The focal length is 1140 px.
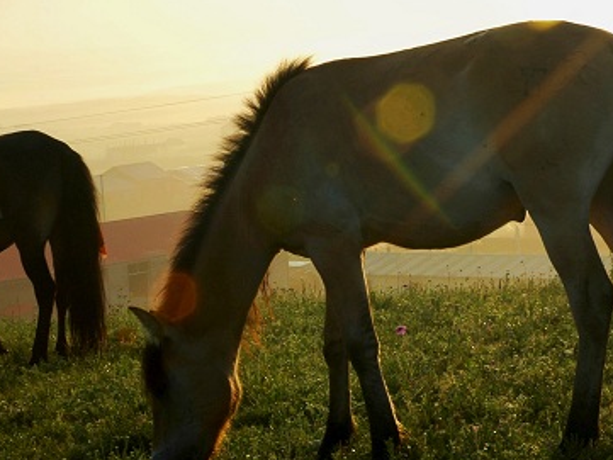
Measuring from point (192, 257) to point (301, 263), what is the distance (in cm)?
605

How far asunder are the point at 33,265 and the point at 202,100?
4.01 meters

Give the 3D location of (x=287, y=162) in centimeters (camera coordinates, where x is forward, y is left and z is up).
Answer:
(663, 11, 39)

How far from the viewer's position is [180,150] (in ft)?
25.2

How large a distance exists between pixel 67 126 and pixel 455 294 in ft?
13.8

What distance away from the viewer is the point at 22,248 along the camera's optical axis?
422 inches

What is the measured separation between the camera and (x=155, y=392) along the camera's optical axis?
643cm

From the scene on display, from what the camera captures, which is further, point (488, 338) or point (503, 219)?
point (488, 338)

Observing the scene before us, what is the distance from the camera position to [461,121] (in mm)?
6365

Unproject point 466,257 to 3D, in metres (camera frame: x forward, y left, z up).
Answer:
(15.77, -2.18, -0.38)

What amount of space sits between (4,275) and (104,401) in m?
12.6

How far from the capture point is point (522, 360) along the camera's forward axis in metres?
7.70

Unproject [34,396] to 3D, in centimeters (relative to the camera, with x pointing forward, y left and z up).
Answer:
(839, 203, -125)

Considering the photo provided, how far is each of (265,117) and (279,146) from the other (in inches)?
10.1

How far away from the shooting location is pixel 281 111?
678 cm

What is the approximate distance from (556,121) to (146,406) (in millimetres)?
3384

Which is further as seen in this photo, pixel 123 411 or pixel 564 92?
pixel 123 411

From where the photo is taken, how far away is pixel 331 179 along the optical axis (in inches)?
259

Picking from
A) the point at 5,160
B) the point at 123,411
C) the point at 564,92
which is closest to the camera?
the point at 564,92

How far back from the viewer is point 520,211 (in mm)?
6499

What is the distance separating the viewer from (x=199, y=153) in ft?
23.5

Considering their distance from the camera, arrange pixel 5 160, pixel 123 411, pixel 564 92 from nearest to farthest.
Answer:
pixel 564 92 < pixel 123 411 < pixel 5 160
